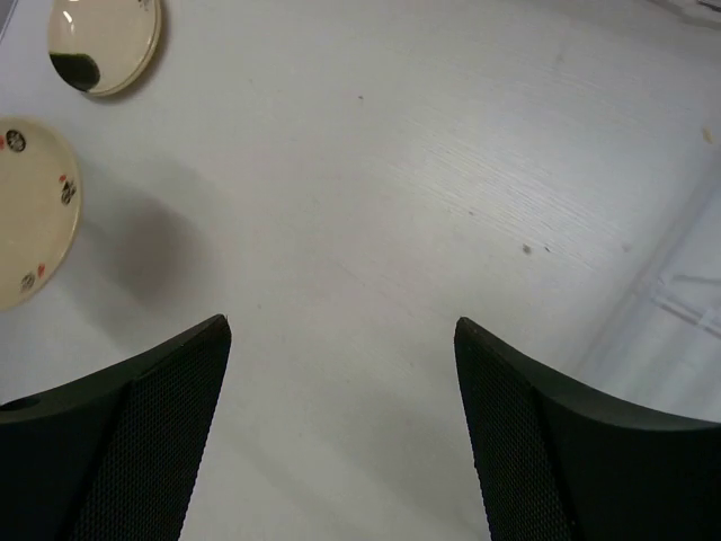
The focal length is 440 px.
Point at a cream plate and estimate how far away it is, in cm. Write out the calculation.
Location: (41, 186)
Edges: (41, 124), (41, 286)
Size in the image = 286 − 124 = 162 px
Real size ≈ 12.2 cm
Distance from the camera = focal length × real size ÷ size in the image = 440 × 12.2 ÷ 162 = 33.1 cm
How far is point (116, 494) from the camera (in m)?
0.080
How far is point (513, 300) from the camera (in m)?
0.368
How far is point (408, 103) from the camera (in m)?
0.402
